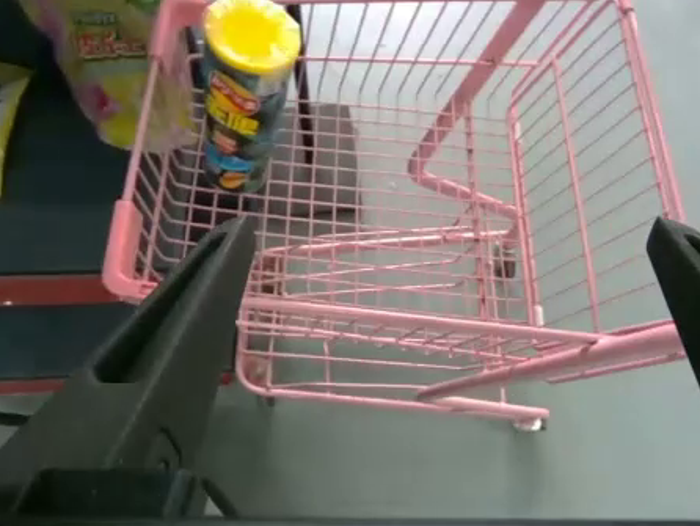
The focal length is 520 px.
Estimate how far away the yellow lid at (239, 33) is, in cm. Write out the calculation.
Real size ≈ 6.7 cm
Edge pixels: (205, 30), (300, 40)
Size in pixels = √((300 − 205)² + (40 − 30)²) = 96 px
Depth = focal length × real size ÷ size in pixels = 520 × 6.7 ÷ 96 = 36.3 cm
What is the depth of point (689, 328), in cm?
10.1
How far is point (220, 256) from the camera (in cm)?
10.3
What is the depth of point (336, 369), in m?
1.069
